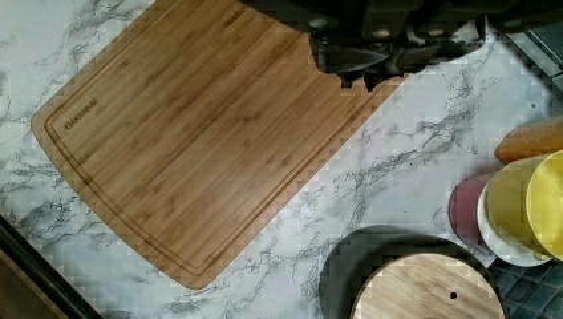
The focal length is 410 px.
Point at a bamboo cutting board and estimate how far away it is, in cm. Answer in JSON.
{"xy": [191, 140], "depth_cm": 50.3}
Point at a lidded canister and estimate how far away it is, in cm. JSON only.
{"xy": [429, 285], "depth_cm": 36.8}
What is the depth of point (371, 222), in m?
0.521
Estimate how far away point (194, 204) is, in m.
0.498
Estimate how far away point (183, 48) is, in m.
0.514
